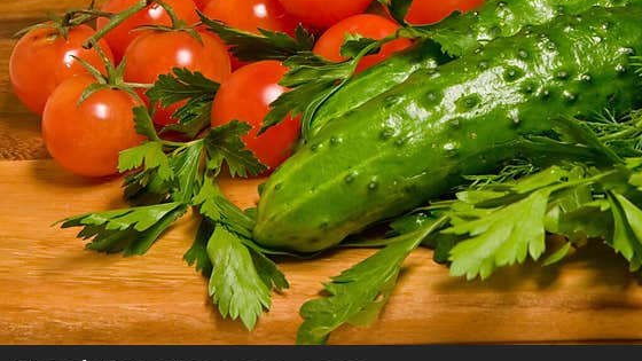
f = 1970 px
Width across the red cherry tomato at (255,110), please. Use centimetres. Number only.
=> 2.9
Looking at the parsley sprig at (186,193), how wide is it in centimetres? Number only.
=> 5.3
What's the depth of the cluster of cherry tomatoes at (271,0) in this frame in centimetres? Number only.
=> 60.0
